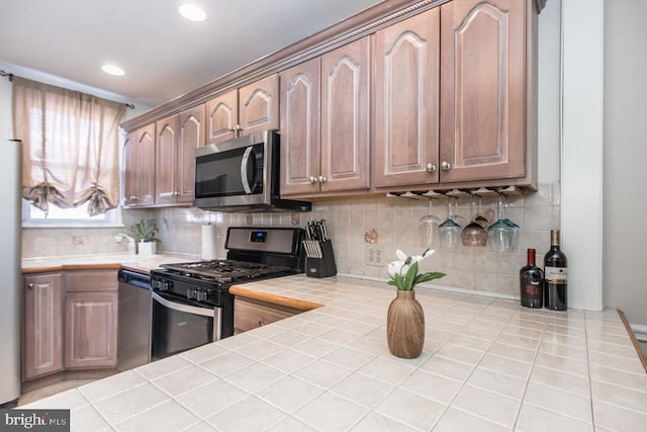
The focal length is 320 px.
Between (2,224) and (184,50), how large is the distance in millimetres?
1638

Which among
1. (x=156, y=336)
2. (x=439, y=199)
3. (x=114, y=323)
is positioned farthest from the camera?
(x=114, y=323)

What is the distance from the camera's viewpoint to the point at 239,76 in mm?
2195

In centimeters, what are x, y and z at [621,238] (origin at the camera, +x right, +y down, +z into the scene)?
(121, 9, 130)

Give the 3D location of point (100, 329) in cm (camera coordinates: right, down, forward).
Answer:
(-177, 90, 254)

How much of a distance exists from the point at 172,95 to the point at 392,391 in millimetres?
3400

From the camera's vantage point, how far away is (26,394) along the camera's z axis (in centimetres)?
232

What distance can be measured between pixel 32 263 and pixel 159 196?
40.7 inches

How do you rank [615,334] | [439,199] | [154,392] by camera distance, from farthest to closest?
1. [439,199]
2. [615,334]
3. [154,392]

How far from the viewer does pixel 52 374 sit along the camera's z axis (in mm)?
2410

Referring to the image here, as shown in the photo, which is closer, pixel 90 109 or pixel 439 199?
pixel 439 199

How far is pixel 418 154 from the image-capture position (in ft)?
4.70

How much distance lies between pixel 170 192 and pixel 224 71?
112 cm

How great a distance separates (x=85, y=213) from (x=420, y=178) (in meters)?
3.19

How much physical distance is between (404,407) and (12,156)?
8.92ft

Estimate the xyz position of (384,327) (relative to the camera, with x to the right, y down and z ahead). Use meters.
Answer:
(0.20, 0.37, 1.07)

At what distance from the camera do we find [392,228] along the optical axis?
185cm

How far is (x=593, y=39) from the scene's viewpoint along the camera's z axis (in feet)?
4.26

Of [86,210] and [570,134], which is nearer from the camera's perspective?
[570,134]

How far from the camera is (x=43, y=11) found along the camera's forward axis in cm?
189

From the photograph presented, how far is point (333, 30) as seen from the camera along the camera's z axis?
5.60 feet

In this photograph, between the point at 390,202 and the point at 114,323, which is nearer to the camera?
the point at 390,202

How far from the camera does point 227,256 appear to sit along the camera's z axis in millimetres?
2652
